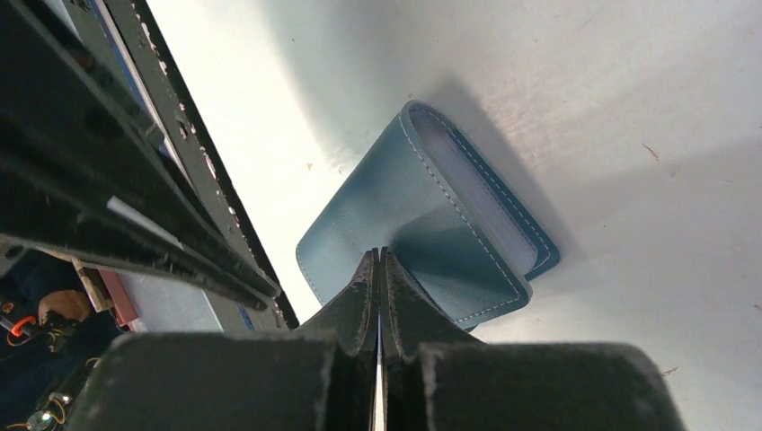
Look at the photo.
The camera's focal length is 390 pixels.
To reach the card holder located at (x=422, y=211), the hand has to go right.
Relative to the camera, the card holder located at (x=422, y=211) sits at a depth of 13.3 centimeters.
